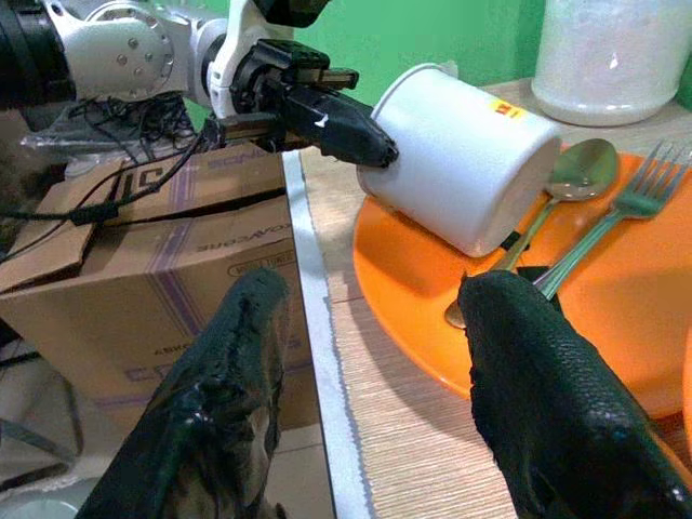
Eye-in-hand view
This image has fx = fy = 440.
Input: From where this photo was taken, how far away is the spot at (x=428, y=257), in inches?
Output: Approximately 10.3 inches.
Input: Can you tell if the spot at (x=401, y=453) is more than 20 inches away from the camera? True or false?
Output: False.
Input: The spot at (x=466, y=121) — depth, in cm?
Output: Approximately 21.7 centimetres.
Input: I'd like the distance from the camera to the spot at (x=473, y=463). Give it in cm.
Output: Approximately 18.2 centimetres.
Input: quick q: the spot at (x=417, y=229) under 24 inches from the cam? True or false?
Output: True.
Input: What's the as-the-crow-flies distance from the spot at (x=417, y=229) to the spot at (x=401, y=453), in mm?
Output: Approximately 137 millimetres.
